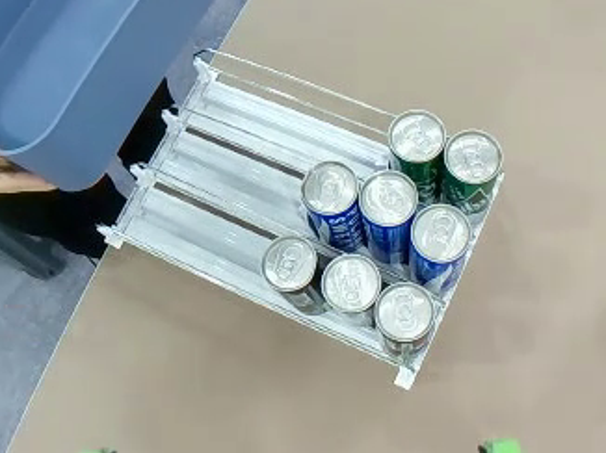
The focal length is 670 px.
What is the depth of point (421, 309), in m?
0.563
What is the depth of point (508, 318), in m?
0.669
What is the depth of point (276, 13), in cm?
80.8
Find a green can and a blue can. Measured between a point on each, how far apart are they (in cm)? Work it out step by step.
Green can: pixel (415, 132), depth ≈ 58.7 cm
Blue can: pixel (328, 188), depth ≈ 58.5 cm
Offset in the image plane ≈ 9.4 cm
Depth offset = 58.7 - 58.5 = 0.2 cm
Distance = √(offset in the image plane² + depth offset²) = √(9.4² + 0.2²) = 9.4 cm
